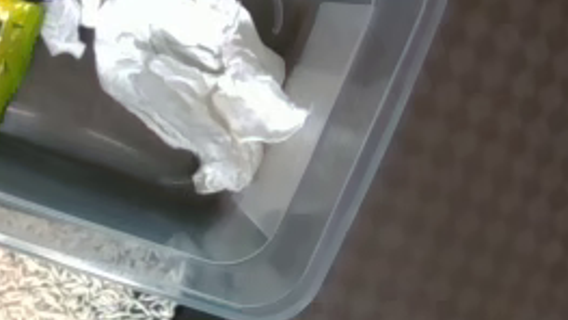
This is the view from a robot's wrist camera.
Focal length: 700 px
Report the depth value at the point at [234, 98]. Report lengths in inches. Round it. 10
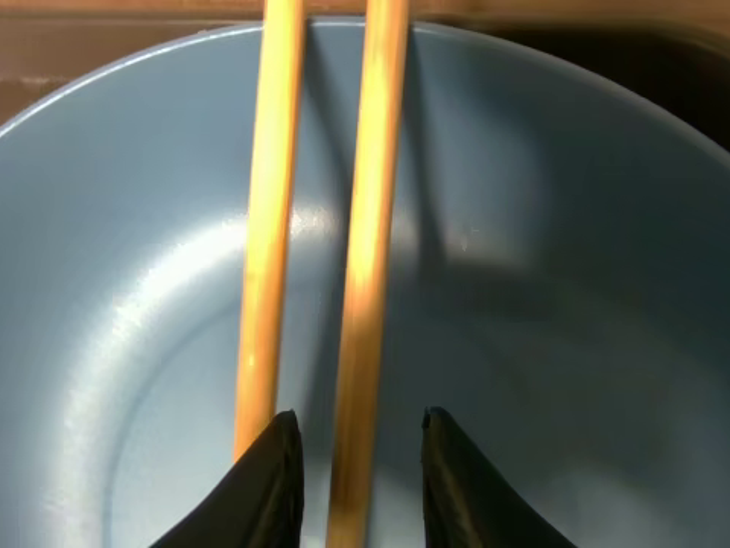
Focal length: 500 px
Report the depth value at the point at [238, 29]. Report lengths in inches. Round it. 4
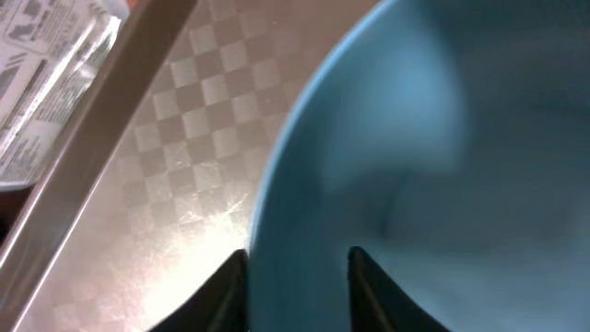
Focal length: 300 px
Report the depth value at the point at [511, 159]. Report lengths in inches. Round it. 4
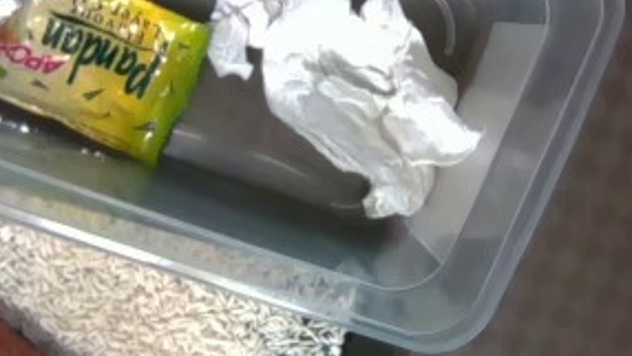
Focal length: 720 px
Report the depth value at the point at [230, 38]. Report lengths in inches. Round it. 11
